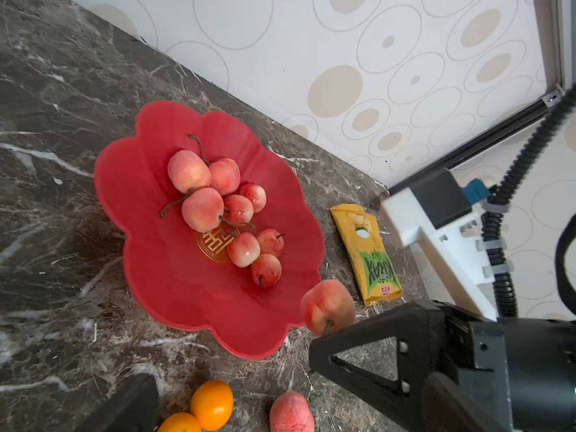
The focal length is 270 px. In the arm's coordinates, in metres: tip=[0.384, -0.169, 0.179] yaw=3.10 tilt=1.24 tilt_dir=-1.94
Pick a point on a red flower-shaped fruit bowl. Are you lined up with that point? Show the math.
Red flower-shaped fruit bowl: at (191, 288)
Going straight down, the gripper lands at: (128, 420)
Error right in the picture ≈ 0.021 m
Error up in the picture ≈ 0.100 m
Picture right, in the arm's axes = (cos(yaw), sin(yaw)) = (cos(3.10), sin(3.10)) = (-0.999, 0.042)
Picture up, in the arm's axes = (-sin(yaw), cos(yaw)) = (-0.042, -0.999)
Move = error right · picture right + error up · picture up = 0.021 · (-0.999, 0.042) + 0.100 · (-0.042, -0.999) = (-0.025, -0.099) m
Goal = tip + move = (0.384, -0.169) + (-0.025, -0.099) = (0.359, -0.268) m
Distance to move = √((-0.025)² + (-0.099)²) = 0.102 m
Lined up (within 0.02 m)? 0.102 ≥ 0.02, so no
